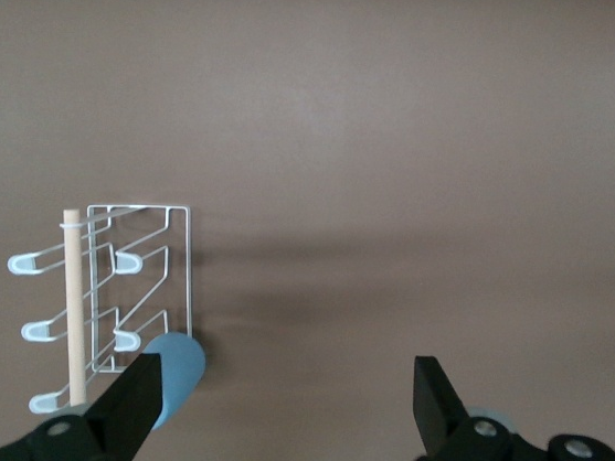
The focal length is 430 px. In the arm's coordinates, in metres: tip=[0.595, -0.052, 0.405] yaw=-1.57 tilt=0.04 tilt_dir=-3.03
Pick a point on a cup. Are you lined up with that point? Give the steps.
Cup: at (172, 374)
Going straight down, the gripper lands at: (308, 209)
Gap right in the picture ~ -0.155 m
Gap up in the picture ~ -0.170 m
Picture right, in the arm's axes = (cos(yaw), sin(yaw)) = (cos(-1.57), sin(-1.57)) = (0.001, -1.000)
Picture up, in the arm's axes = (-sin(yaw), cos(yaw)) = (1.000, 0.001)
Move = gap right * picture right + gap up * picture up = -0.155 * (0.001, -1.000) + (-0.170) * (1.000, 0.001) = (-0.170, 0.155) m
Goal = tip + move = (0.595, -0.052) + (-0.170, 0.155) = (0.425, 0.103) m
Length of the move = sqrt((-0.170)**2 + 0.155**2) = 0.230 m
Lined up (within 0.02 m)? 0.230 >= 0.02, so no
